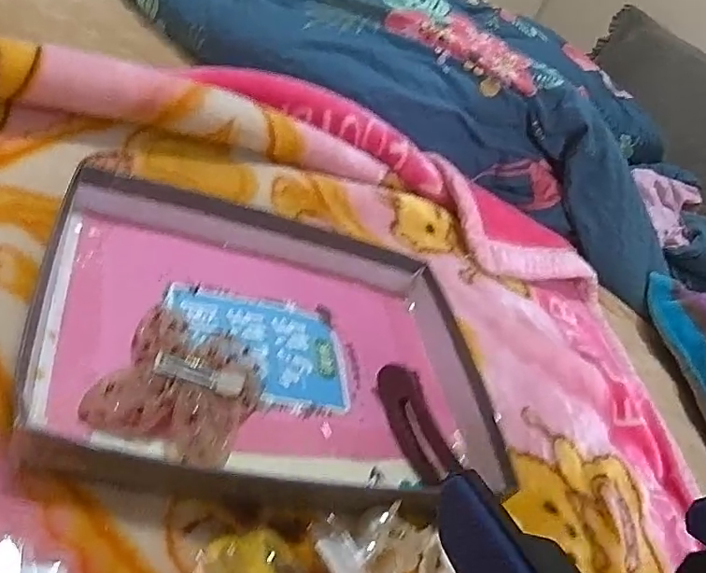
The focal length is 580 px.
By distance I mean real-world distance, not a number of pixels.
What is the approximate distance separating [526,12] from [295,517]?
317.0 centimetres

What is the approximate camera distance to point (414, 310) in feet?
1.663

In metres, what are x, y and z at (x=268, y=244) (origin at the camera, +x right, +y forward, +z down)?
(-0.067, 0.454, -0.033)

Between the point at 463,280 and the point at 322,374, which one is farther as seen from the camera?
the point at 463,280

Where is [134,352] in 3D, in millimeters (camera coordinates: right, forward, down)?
(-126, 314, 38)

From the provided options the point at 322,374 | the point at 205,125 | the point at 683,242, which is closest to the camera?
the point at 322,374

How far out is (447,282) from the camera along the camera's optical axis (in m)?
0.570

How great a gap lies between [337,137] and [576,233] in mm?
417

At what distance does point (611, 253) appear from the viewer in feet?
2.680

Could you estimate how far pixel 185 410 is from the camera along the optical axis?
0.279 m

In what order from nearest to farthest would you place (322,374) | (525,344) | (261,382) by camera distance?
(261,382)
(322,374)
(525,344)

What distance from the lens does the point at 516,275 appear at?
674 millimetres

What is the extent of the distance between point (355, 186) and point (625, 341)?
46.3 centimetres

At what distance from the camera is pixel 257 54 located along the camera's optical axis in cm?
68.1

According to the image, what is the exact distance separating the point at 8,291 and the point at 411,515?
27.5 centimetres

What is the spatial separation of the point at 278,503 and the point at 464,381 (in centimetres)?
19.6

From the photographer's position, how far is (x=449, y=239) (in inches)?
25.48

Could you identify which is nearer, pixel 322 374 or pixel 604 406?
pixel 322 374

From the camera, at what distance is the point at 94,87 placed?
1.441 feet

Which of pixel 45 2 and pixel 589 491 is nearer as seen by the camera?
pixel 589 491

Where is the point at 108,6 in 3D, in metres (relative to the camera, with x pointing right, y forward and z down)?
(-0.385, 0.836, -0.491)

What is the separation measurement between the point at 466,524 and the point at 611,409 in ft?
1.748

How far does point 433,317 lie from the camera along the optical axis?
1.588ft
